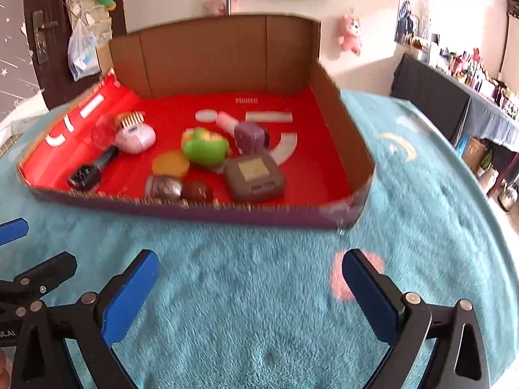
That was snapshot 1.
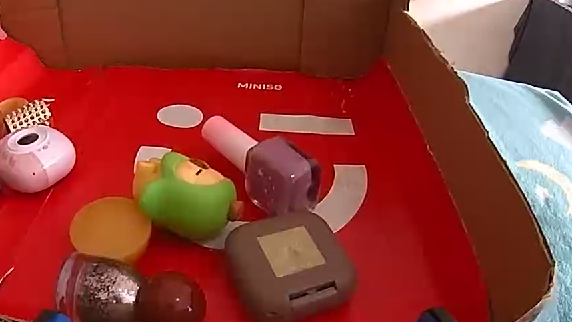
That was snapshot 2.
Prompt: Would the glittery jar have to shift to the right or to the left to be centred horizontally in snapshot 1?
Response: right

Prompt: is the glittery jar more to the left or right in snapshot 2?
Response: left

